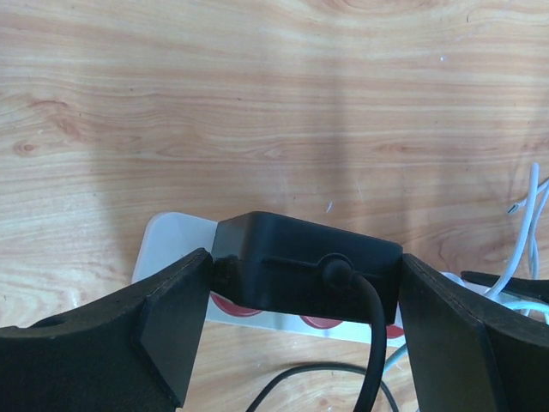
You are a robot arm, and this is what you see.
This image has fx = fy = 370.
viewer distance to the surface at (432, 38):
0.230 meters
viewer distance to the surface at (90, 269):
0.188 meters
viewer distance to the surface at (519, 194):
0.272 meters
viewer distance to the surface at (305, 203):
0.218 meters
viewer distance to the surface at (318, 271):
0.124 meters
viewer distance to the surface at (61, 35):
0.172 meters
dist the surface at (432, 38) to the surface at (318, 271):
0.190 meters
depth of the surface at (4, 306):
0.179 meters
